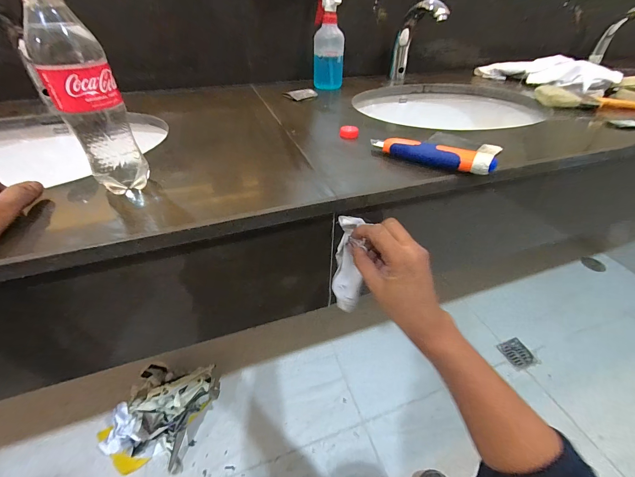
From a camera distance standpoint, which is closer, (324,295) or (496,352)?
(324,295)

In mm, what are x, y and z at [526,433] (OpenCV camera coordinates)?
(207, 193, 285)

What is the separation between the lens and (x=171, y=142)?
0.45m

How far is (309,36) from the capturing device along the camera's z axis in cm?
70.9

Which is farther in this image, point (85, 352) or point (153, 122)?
point (153, 122)

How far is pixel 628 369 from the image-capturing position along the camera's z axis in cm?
106.8

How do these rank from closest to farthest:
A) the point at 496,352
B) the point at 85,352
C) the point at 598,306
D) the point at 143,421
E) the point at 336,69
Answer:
the point at 85,352 < the point at 336,69 < the point at 143,421 < the point at 496,352 < the point at 598,306

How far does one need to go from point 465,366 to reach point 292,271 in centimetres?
23.0

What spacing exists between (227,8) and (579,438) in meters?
1.51

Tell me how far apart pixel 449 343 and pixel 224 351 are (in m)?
0.89

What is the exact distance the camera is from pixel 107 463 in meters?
0.79

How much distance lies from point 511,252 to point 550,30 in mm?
1148

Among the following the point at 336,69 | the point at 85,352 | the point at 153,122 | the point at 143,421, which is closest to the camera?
the point at 85,352

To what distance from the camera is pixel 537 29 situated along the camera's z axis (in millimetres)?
1117

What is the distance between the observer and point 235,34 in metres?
0.69

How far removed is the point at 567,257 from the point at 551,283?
1.204 feet

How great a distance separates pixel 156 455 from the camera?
0.81 metres

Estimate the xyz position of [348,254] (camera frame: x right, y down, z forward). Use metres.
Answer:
(0.041, 0.021, 0.381)

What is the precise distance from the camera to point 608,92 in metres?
0.68

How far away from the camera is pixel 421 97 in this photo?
31.63 inches

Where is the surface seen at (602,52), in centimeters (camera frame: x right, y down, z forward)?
(94.2, -61.6, 95.5)

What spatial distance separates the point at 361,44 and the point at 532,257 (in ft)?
5.21
